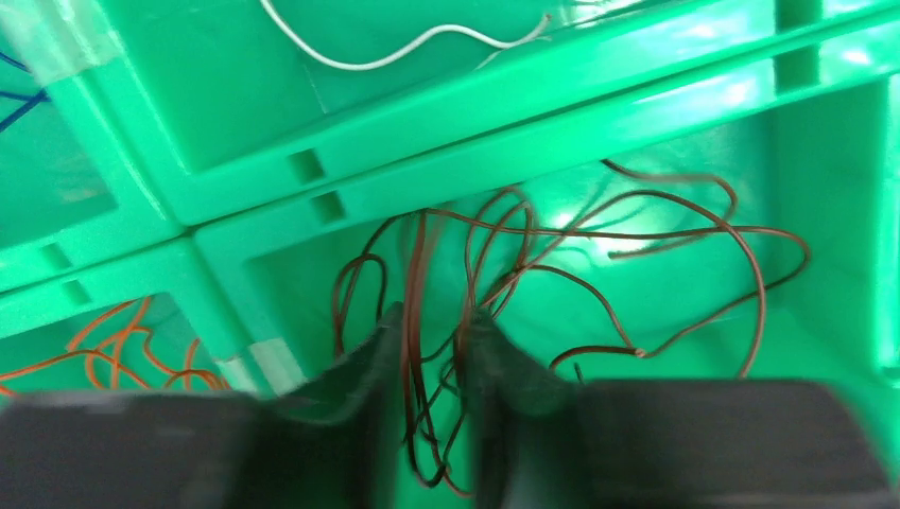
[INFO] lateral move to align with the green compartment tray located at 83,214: 8.8 centimeters left
